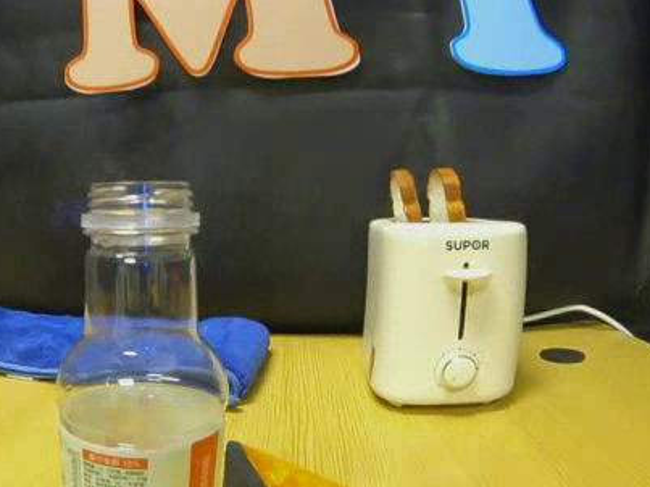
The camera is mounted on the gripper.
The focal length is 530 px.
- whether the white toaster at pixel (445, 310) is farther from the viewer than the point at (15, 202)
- No
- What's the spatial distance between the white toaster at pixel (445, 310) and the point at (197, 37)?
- 452 mm
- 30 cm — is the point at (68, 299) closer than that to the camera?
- No
